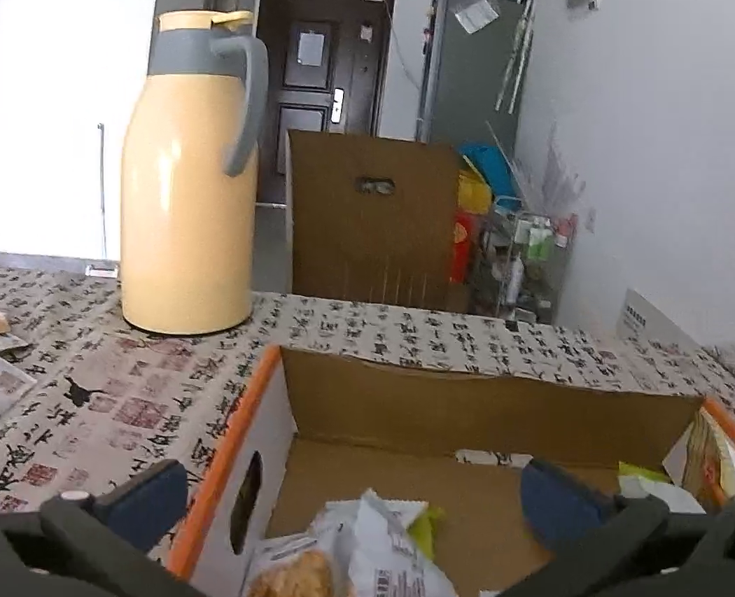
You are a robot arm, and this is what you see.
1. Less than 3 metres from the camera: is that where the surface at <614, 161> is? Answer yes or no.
yes
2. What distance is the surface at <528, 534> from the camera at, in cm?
28.7 centimetres
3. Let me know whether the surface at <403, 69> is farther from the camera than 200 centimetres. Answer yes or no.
yes
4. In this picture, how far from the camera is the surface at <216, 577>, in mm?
186 millimetres
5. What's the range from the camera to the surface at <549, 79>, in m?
2.362 metres
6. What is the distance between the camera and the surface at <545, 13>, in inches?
93.7 inches
